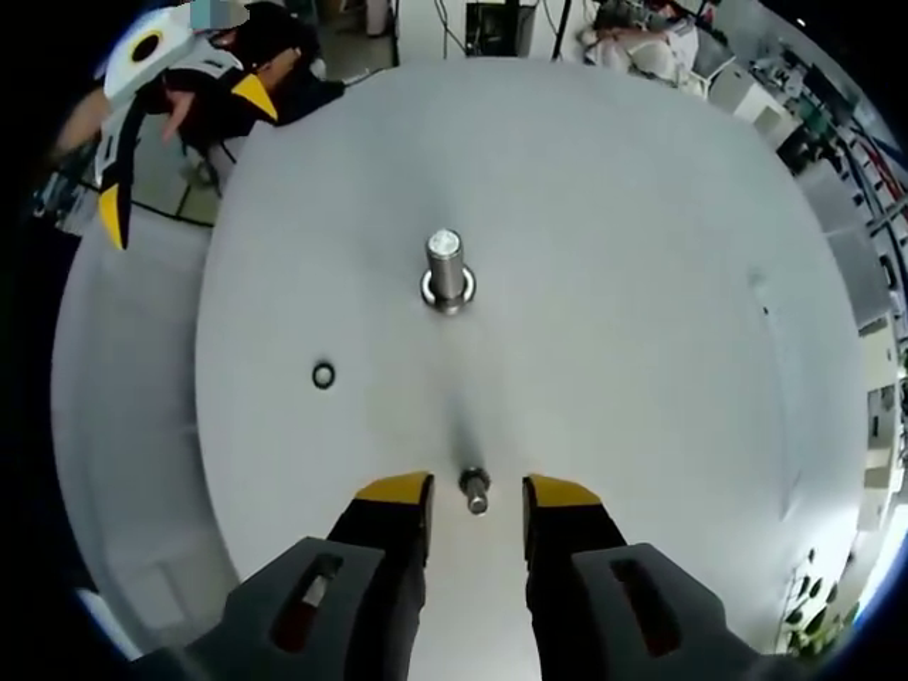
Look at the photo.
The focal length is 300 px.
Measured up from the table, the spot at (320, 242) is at 0.0 in.
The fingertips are 2.2 in off the table.
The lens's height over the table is 7.6 in.
